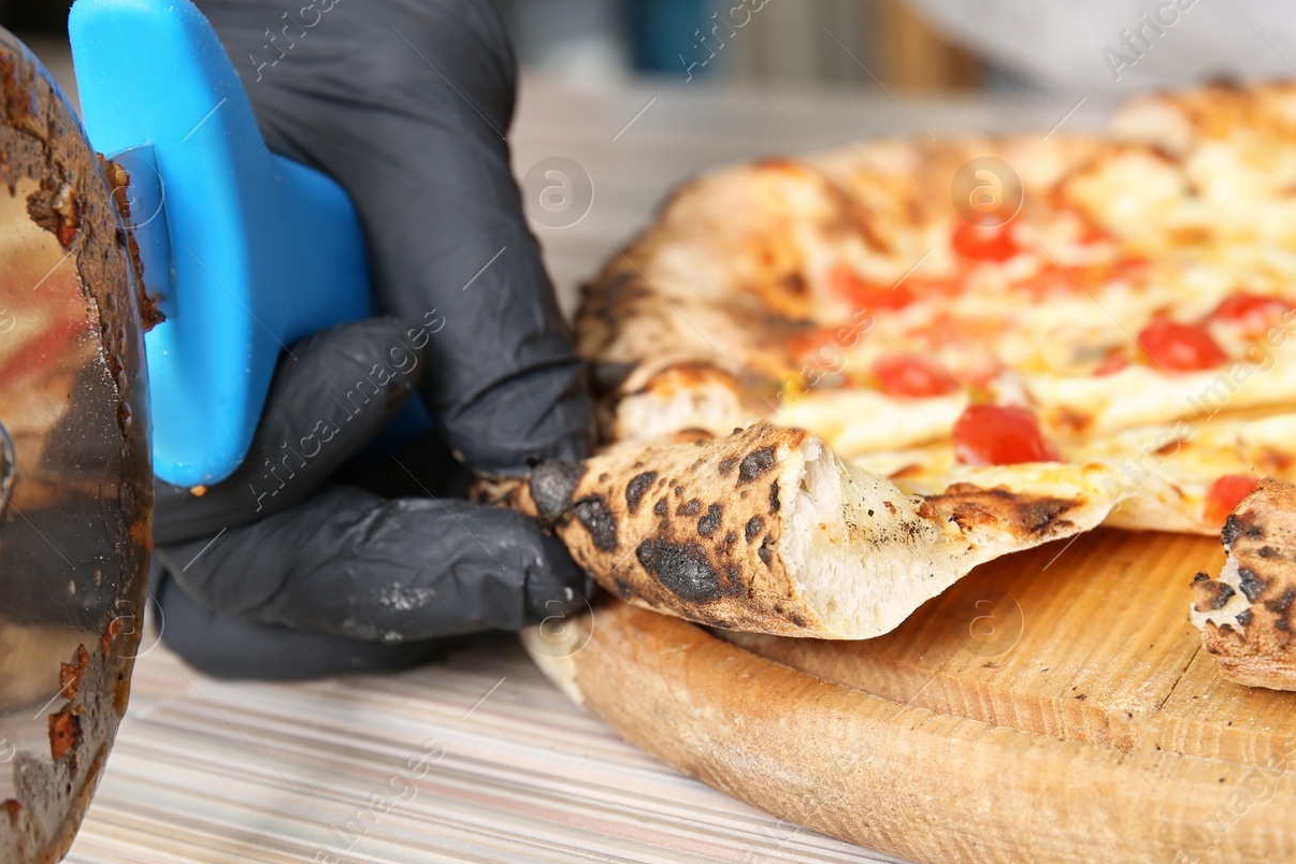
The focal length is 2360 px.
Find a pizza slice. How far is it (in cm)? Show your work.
Position in the image: (790, 531)
Endpoints: (491, 495), (1099, 521)
Span in the image = sqrt((1099 - 491)^2 + (521 - 495)^2) = 609 px
Actual span ≈ 9.8 cm
Distance from the camera = focal length * actual span / span in the image = 2360 * 9.8 / 609 = 38.0 cm
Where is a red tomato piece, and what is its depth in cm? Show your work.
Position in the image: (1001, 436)
Endpoints: (952, 430), (1059, 454)
Span in the image = sqrt((1059 - 952)^2 + (454 - 430)^2) = 110 px
Actual span ≈ 2.0 cm
Distance from the camera = focal length * actual span / span in the image = 2360 * 2.0 / 110 = 42.9 cm
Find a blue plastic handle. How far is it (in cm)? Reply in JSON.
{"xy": [210, 224], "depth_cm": 37.7}
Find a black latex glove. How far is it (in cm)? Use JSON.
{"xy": [429, 255], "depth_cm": 42.3}
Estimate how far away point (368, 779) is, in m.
0.403
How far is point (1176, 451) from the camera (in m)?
0.438
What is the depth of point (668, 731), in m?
0.394
